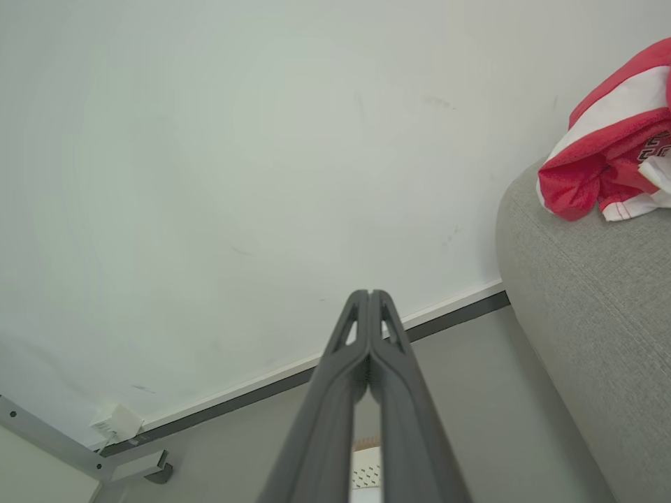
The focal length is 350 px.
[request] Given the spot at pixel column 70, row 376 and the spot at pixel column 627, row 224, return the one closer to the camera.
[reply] The spot at pixel column 627, row 224.
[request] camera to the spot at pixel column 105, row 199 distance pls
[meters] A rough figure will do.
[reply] 0.64 m.
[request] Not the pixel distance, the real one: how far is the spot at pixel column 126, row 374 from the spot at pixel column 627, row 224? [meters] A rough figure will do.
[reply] 1.02 m.
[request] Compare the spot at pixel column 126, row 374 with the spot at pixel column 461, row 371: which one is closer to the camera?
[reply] The spot at pixel column 461, row 371.
